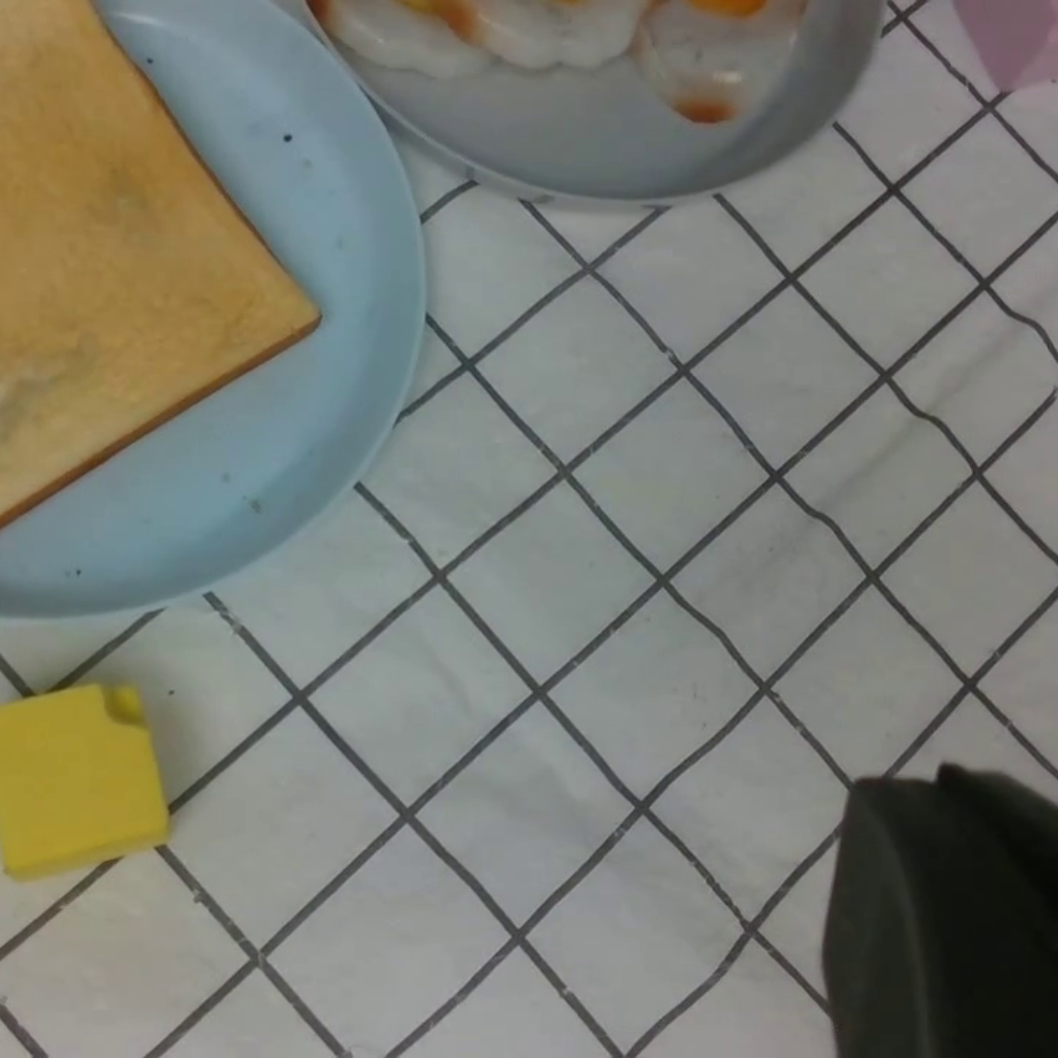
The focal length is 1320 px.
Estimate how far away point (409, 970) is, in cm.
32.1
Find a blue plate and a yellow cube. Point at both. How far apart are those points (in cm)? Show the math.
Blue plate: at (216, 487), depth ≈ 34.1 cm
Yellow cube: at (66, 754), depth ≈ 28.6 cm
Offset across the image ≈ 6.5 cm
Depth offset = 34.1 − 28.6 = 5.5 cm
Distance = √(offset across the image² + depth offset²) = √(6.5² + 5.5²) = 8.5 cm
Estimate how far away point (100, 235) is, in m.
0.328
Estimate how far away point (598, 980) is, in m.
0.329
